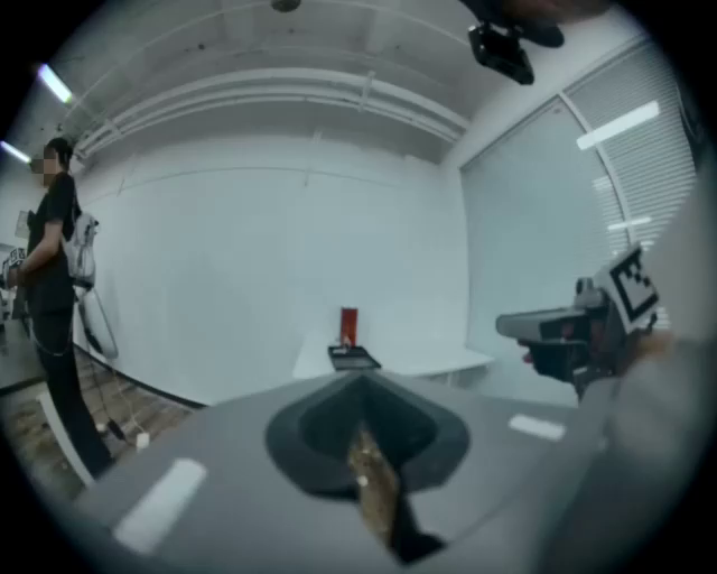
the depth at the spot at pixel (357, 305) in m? About 1.3 meters
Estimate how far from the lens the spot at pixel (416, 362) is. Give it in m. About 0.9 meters
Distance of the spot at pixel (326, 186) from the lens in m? About 1.3 meters
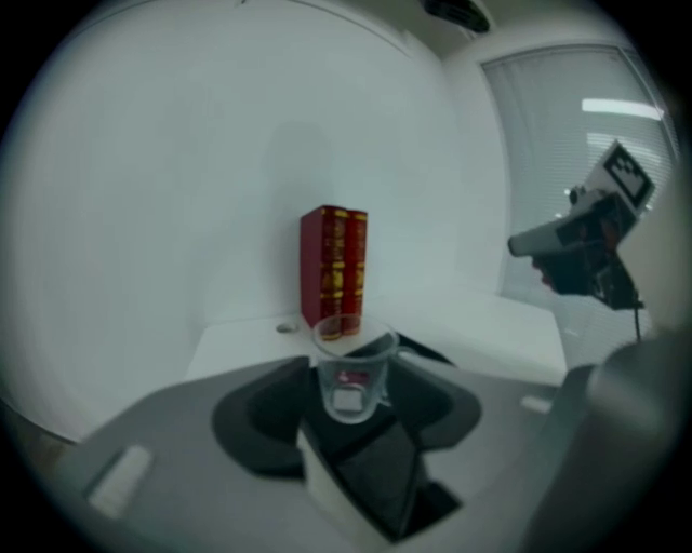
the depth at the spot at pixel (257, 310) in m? About 0.4 meters
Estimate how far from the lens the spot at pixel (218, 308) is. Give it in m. About 0.3 meters
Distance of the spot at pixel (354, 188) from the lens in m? About 0.5 meters
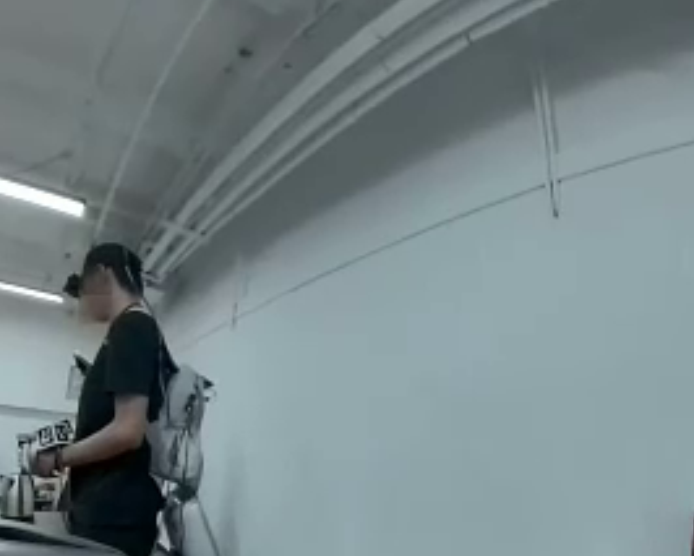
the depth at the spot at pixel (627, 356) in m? About 0.9 meters
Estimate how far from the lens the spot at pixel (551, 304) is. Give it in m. About 1.2 meters
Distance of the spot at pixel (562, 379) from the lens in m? About 1.1 meters
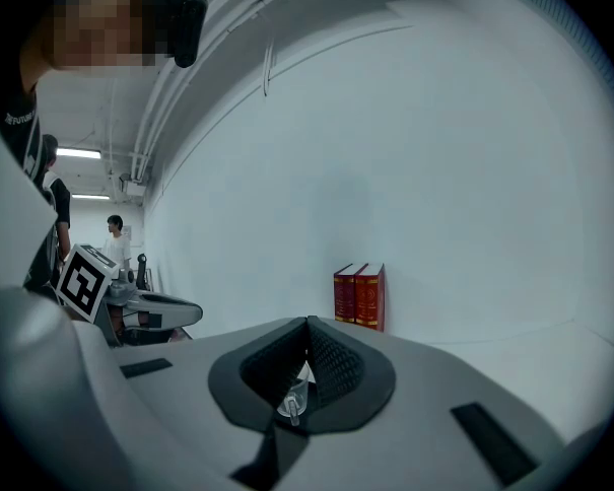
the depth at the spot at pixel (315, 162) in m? About 0.5 meters
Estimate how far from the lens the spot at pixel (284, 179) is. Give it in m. About 0.6 meters
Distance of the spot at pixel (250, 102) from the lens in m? About 0.7 meters
